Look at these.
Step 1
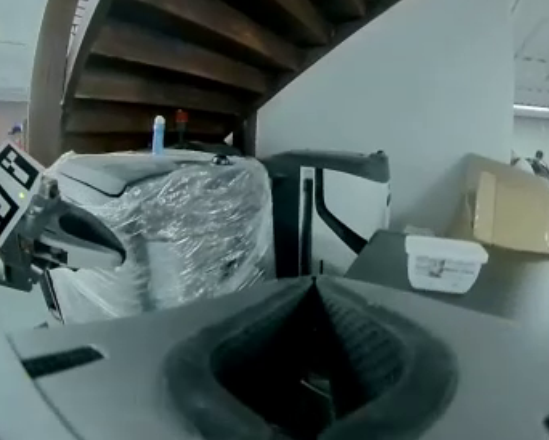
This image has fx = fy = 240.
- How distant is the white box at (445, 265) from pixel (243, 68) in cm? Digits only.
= 145.2
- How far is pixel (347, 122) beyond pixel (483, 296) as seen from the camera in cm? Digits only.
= 97.9
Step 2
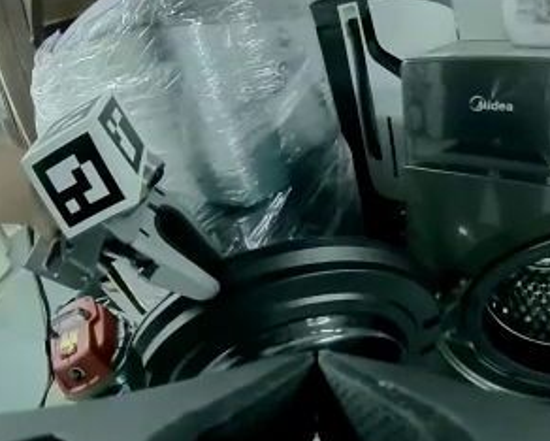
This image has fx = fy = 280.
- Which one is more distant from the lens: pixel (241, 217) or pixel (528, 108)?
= pixel (241, 217)
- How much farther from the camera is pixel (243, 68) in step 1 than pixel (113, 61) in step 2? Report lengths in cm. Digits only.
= 92.8
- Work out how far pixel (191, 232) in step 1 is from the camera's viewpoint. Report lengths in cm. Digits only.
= 47.8
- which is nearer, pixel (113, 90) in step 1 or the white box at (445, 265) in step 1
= white box at (445, 265) in step 1
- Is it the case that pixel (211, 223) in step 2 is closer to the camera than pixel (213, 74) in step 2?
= No.
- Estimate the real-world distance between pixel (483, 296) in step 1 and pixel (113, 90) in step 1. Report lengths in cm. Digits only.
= 156.8
